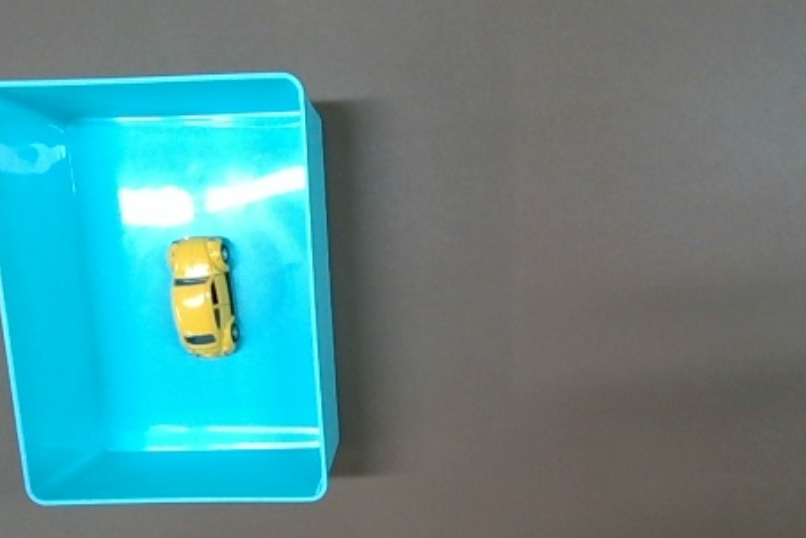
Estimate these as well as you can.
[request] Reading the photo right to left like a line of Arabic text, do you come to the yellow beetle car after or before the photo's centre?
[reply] after
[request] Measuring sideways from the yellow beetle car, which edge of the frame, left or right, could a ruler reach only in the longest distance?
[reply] right
